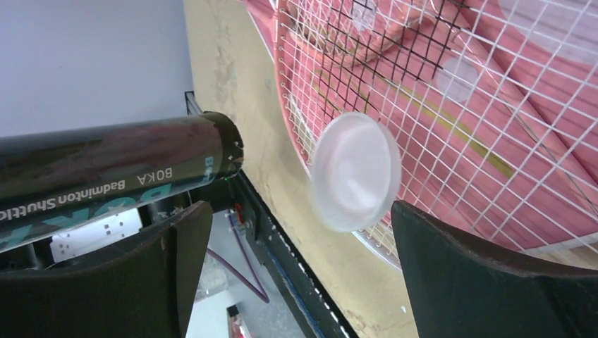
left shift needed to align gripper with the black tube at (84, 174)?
Yes.
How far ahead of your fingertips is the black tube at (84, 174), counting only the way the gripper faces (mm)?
35
